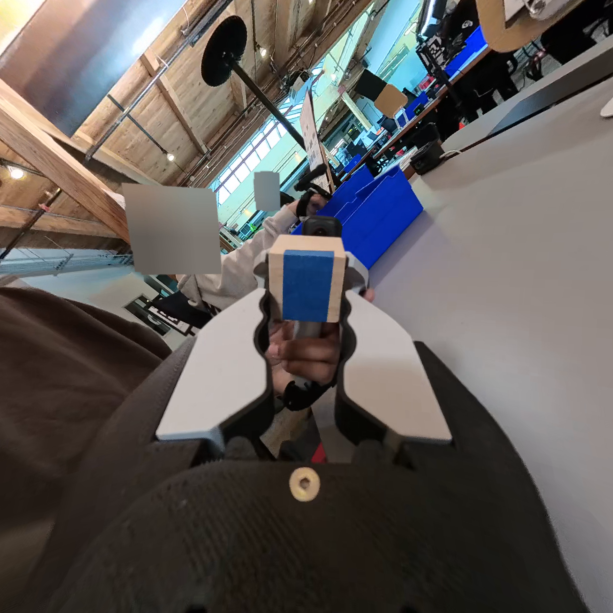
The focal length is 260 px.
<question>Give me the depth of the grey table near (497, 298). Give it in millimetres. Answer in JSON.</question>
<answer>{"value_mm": 227}</answer>
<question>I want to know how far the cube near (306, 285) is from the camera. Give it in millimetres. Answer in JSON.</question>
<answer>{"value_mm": 128}</answer>
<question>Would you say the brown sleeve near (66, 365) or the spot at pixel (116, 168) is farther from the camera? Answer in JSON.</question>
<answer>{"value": "spot at pixel (116, 168)"}</answer>
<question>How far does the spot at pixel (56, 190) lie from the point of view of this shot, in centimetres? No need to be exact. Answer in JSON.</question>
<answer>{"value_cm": 330}</answer>
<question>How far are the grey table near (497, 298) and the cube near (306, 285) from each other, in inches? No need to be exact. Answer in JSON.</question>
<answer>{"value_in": 8}</answer>
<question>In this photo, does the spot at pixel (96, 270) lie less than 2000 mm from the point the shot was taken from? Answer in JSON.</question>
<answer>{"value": false}</answer>
